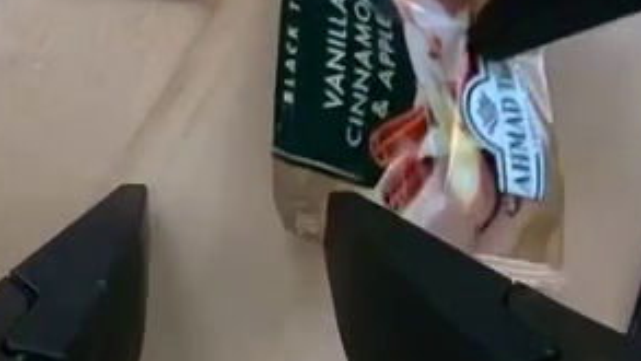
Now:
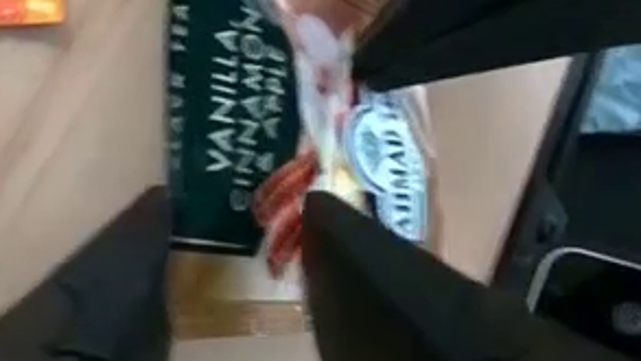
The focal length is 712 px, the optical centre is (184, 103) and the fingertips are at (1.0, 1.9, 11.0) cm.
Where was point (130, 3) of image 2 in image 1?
out of view
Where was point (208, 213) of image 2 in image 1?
[323, 142]
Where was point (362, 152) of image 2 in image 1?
[477, 114]
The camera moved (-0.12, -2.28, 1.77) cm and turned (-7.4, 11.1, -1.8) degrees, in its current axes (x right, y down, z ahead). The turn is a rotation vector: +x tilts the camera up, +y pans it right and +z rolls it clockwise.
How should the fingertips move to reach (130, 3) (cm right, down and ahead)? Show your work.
Same point in image 1: out of view, so can't triangulate
Estimated depth ≈ 9.8 cm
Right of the camera = (x − centre x) × depth / focal length = (130 − 184) × 9.8 / 712 = -0.7 cm
Down from the camera = (y − centre y) × depth / focal length = (3 − 103) × 9.8 / 712 = -1.4 cm
Offset = (right, down, depth) − fingertips = (-0.7, -1.4, 9.8) − (1.0, 1.9, 11.0) = (-1.7, -3.3, -1.2) cm
Between the fingers? no
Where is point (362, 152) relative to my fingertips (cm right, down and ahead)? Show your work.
Same point in image 1: (477, 114)
Lens distortion: small
With the camera's turn undone = (477, 114) rotated by (7.4, -11.1, 1.8) degrees = (328, 30)
Parallax in y = 30 − 152 = -122 px
Pixels from centre = 30 − 103 = -73 px
Depth = (focal length × move down − pixels from centre × move ahead) / parallax = (712 × (-2.28) − (-73) × 1.77) / (-122) = (-1623.36 − (-129.21)) / (-122) = -1494.15 / (-122) = 12.2 cm
Right of the camera = (x − centre x) × depth / focal length = (362 − 184) × 12.2 / 712 = 3.0 cm
Down from the camera = (y − centre y) × depth / focal length = (152 − 103) × 12.2 / 712 = 0.8 cm
Offset = (right, down, depth) − fingertips = (3.0, 0.8, 12.2) − (1.0, 1.9, 11.0) = (2.0, -1.1, 1.2) cm
Between the fingers? no
